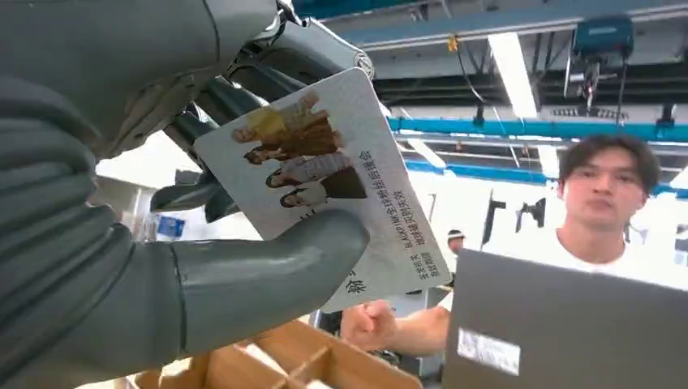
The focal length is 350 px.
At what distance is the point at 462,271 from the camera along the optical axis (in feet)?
1.356

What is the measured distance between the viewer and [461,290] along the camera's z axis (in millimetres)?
415
